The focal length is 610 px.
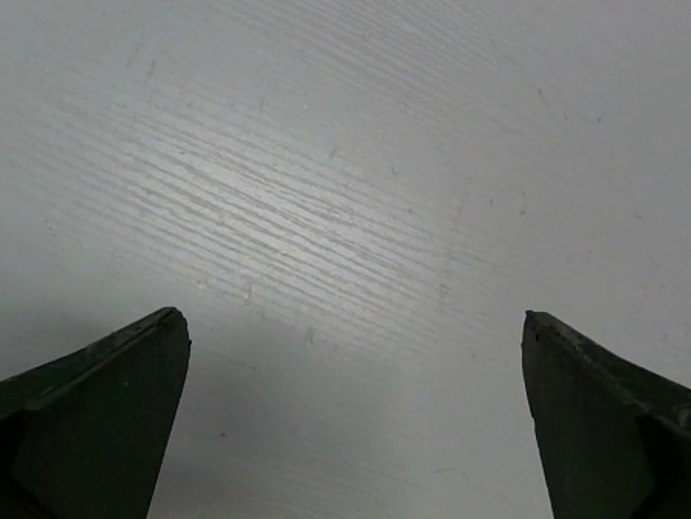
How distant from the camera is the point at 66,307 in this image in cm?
22.9

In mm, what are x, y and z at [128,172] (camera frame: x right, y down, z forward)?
(-84, -34, 236)

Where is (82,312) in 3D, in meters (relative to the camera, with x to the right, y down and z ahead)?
(-0.099, 0.020, 0.231)

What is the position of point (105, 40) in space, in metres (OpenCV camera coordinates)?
(-0.092, -0.084, 0.235)

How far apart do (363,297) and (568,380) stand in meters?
0.16

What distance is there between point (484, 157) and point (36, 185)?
0.19 meters

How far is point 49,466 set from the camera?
9.0 cm

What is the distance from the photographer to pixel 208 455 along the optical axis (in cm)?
24.3

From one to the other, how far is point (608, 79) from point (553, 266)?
0.10 metres

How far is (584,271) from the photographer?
0.970 ft

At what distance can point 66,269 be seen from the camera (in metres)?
0.23

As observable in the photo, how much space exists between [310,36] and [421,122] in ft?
0.20

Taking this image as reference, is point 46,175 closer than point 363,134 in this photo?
Yes

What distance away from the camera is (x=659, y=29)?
313 millimetres

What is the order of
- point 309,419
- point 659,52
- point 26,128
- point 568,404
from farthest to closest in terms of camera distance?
point 659,52 → point 309,419 → point 26,128 → point 568,404

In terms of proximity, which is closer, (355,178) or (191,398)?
(191,398)

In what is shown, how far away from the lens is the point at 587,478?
10.1 centimetres

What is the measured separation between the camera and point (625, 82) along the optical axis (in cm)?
30.5

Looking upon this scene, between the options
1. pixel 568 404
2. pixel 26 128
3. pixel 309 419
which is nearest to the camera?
pixel 568 404

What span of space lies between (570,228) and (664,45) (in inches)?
4.64

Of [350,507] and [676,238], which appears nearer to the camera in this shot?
[350,507]

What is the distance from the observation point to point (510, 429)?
282 millimetres

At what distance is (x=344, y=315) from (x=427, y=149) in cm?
8.4
